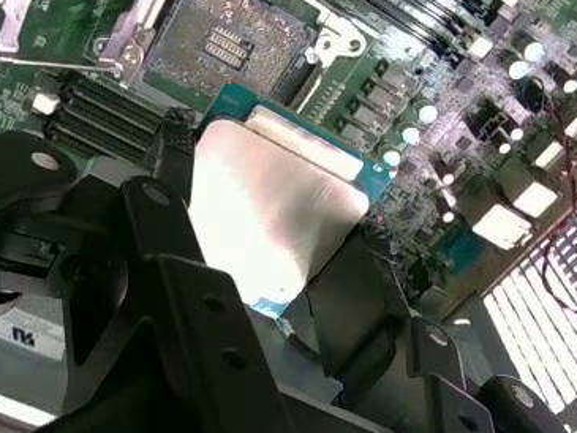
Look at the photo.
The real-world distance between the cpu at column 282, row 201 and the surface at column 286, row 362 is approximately 0.161 meters.
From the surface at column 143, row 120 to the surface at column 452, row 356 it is 0.209 meters.
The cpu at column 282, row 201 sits 0.148 meters from the camera.
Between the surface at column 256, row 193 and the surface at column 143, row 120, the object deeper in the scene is the surface at column 143, row 120.
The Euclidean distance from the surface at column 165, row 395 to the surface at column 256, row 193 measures 0.077 meters.
